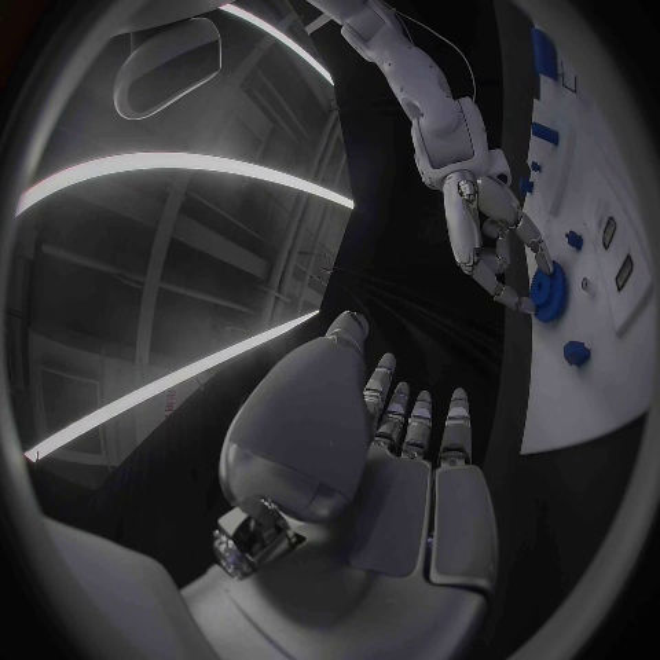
> If I'm looking through this camera, how far away is the surface at (264, 219)? Give it in feet.
About 7.6 ft
> Which is closest to the camera between the surface at (255, 299) and the surface at (187, 283)?
The surface at (187, 283)
> How far does the surface at (216, 235) lie from the point of view of this shot? Give it in feet.
About 5.9 ft
> Which object, the surface at (175, 217) or the surface at (234, 245), has more distance to the camera?
The surface at (234, 245)
> distance the surface at (175, 217) and the surface at (216, 235)
Give it in feet.
About 1.7 ft
> At what distance from the camera does the surface at (209, 337) appear? Give it in feet.
About 7.2 ft
